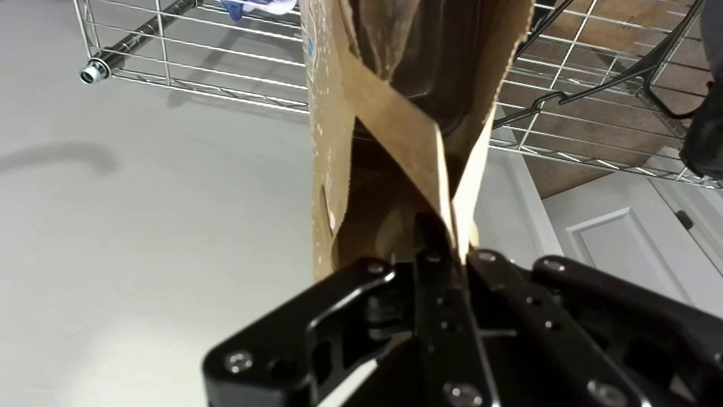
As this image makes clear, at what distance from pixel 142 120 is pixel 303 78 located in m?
0.395

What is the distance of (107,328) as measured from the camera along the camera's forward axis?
0.436 m

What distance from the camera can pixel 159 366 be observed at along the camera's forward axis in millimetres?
428

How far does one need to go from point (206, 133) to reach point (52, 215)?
0.270m

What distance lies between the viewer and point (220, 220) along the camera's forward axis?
0.588 m

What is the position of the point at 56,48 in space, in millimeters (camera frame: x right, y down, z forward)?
(-543, -275, 733)

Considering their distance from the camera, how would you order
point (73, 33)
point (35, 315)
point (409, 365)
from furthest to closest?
point (73, 33), point (35, 315), point (409, 365)

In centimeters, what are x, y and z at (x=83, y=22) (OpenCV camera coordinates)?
(-33.4, -21.7, 49.3)

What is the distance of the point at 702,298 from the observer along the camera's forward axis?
1.329 meters

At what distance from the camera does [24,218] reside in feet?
1.606

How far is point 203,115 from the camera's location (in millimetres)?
742

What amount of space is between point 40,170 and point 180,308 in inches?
10.80

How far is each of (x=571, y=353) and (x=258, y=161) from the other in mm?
667

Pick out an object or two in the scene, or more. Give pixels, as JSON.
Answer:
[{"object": "chrome wire-grid bench", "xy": [226, 92]}]

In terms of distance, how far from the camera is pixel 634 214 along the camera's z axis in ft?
5.331

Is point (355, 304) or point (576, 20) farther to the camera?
point (576, 20)

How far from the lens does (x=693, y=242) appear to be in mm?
1435

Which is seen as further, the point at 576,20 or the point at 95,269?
the point at 576,20
